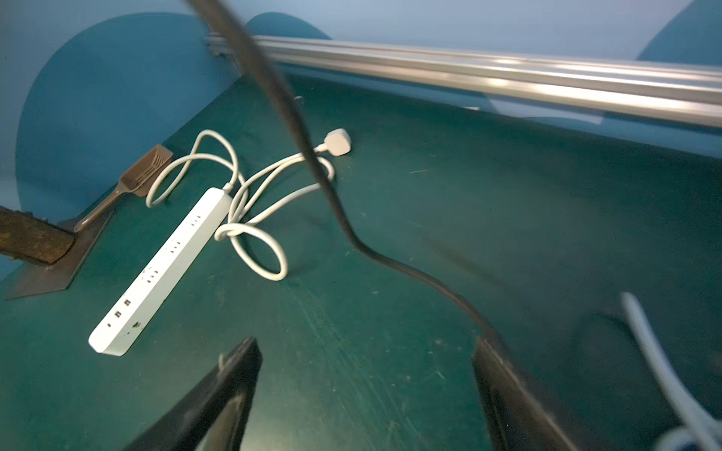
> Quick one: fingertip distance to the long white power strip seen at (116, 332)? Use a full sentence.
The long white power strip seen at (116, 332) sits 37.2cm from the gripper's fingertips.
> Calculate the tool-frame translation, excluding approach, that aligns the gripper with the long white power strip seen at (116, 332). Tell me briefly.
Move the gripper 29.6cm to the left and 16.9cm down.
